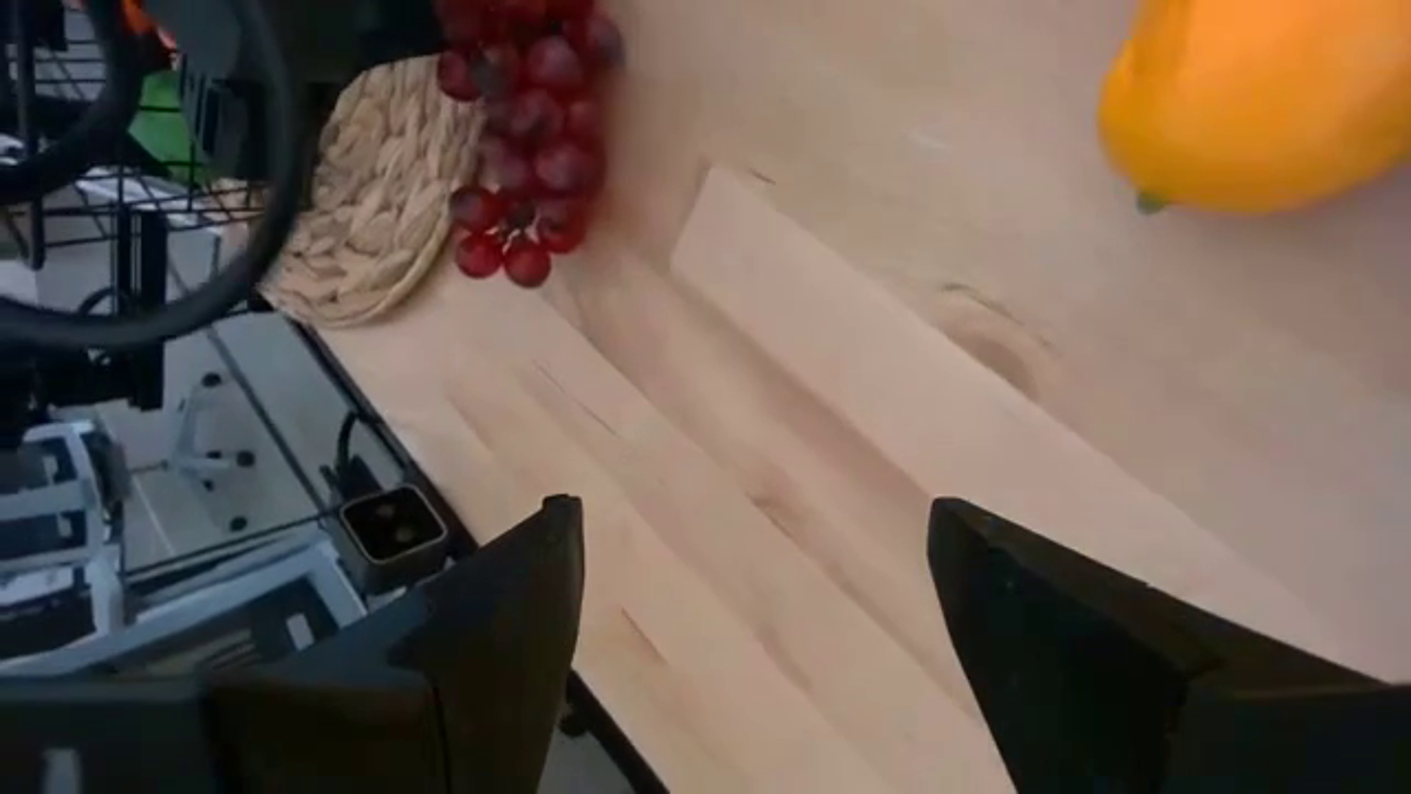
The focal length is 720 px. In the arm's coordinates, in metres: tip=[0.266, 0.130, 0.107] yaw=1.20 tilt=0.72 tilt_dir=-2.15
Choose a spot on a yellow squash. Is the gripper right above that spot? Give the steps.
Yellow squash: pixel (1257, 91)
Where the gripper would land: (1016, 398)
Error right in the picture ≈ 0.048 m
Error up in the picture ≈ 0.068 m
Picture right, in the arm's axes = (cos(yaw), sin(yaw)) = (cos(1.20), sin(1.20)) = (0.362, 0.932)
Picture up, in the arm's axes = (-sin(yaw), cos(yaw)) = (-0.932, 0.362)
Move = error right × picture right + error up × picture up = 0.048 × (0.362, 0.932) + 0.068 × (-0.932, 0.362) = (-0.046, 0.069) m
New position = tip + move = (0.266, 0.130) + (-0.046, 0.069) = (0.220, 0.199) m
Distance to move = √((-0.046)² + 0.069²) = 0.083 m
Lined up (within 0.02 m)? 0.083 ≥ 0.02, so no
